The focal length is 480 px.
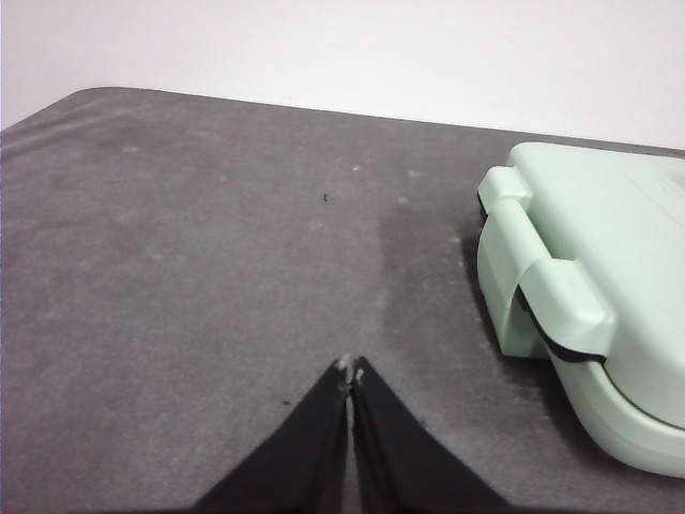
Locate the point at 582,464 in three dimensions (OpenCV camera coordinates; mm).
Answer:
(115, 102, 242)

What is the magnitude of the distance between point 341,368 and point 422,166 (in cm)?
46.1

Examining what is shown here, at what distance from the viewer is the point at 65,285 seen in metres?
0.313

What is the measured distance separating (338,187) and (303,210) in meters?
0.061

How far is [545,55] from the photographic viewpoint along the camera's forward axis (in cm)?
65.4

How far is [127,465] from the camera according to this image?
0.217 m

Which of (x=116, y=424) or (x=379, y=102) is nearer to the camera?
(x=116, y=424)

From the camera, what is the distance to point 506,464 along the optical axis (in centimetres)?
23.7

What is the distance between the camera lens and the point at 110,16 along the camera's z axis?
623 millimetres

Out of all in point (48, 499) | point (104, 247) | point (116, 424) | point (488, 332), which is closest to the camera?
point (48, 499)

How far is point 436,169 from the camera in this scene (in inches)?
21.34

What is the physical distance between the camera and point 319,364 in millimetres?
279

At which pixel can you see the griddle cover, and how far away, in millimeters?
[599,267], 240 millimeters

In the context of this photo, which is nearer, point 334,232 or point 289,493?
point 289,493

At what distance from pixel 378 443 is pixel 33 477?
20.0 cm

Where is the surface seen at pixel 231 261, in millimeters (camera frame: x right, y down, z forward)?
(-87, 3, 354)

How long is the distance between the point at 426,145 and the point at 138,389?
18.10 inches

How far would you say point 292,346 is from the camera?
0.948ft
